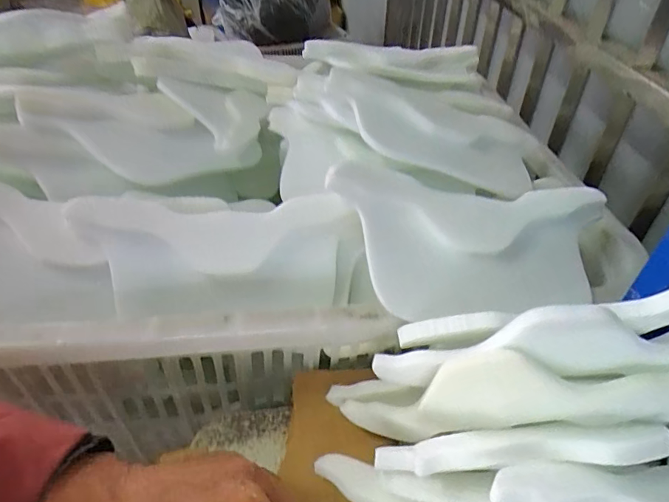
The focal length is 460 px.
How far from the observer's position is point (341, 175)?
0.388 meters

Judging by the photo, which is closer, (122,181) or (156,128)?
(122,181)

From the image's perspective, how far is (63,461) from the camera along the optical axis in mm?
269

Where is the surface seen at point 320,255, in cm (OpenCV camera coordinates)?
(-1.3, 0.4, 42.3)

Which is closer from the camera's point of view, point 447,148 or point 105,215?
point 105,215

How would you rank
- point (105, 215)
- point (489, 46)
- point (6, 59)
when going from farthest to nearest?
point (489, 46)
point (6, 59)
point (105, 215)

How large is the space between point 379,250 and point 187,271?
17.3 cm

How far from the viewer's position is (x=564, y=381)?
308 millimetres

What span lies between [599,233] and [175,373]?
0.452 meters

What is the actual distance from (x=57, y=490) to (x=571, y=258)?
428 millimetres

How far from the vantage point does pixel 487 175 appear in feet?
1.620

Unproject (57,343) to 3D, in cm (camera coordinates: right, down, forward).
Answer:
(-20.5, 6.9, 33.8)

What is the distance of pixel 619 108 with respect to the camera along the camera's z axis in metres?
0.547

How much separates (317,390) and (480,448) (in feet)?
0.554

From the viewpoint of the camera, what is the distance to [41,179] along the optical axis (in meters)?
0.437

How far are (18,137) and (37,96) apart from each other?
0.075m

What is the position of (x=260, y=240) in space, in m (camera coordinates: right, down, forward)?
(-0.067, -0.010, 0.411)

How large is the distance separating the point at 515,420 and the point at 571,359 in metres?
0.057

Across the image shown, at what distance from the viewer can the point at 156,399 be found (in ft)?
1.539

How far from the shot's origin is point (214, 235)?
1.339ft

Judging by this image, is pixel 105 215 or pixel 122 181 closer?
pixel 105 215

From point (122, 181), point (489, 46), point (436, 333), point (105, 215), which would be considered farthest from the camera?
point (489, 46)

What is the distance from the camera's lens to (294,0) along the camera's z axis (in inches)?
62.01
